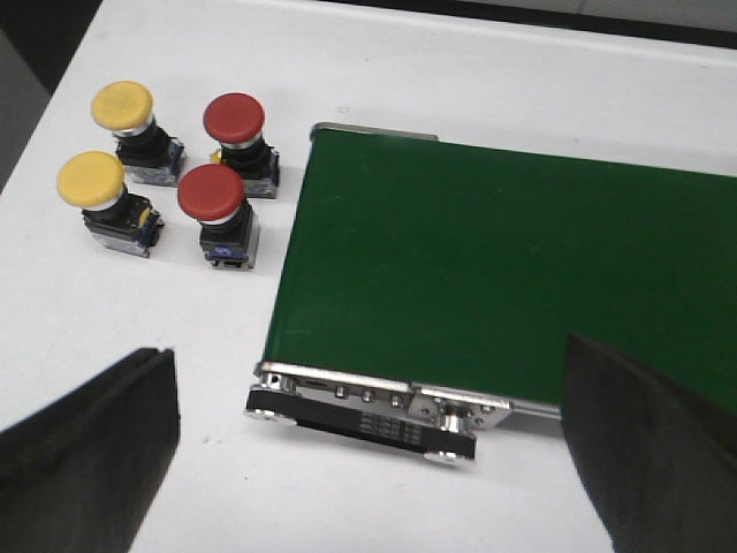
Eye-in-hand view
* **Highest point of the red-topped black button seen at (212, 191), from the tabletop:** 7.4 centimeters
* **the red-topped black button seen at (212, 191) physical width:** 3.7 centimeters
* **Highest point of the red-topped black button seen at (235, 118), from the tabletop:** 7.4 centimeters
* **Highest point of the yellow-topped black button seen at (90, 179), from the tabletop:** 7.4 centimeters
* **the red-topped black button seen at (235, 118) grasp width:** 3.7 centimeters
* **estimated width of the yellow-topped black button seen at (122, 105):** 3.6 centimeters
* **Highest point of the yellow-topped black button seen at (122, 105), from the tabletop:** 7.5 centimeters
